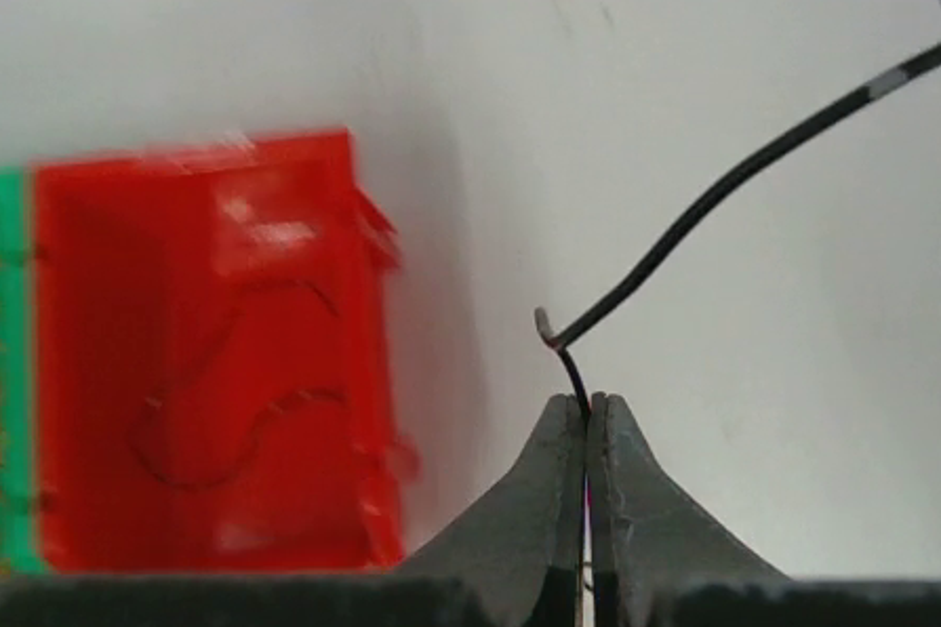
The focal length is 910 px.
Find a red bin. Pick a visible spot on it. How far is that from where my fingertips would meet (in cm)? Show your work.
Where the fingertips would meet: pixel (585, 410), depth ≈ 15.0 cm
Red bin: pixel (217, 447), depth ≈ 38.7 cm
Forward = object depth − fingertip depth = 38.7 − 15.0 = 23.7 cm
Right of the fingertips ≈ -16.0 cm
Down from the fingertips ≈ 4.3 cm
Total distance = √(forward² + right² + down²) = √(23.7² + (-16.0)² + 4.3²) = 28.9 cm
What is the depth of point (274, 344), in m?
0.394
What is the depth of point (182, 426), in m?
0.389
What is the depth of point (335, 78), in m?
0.419
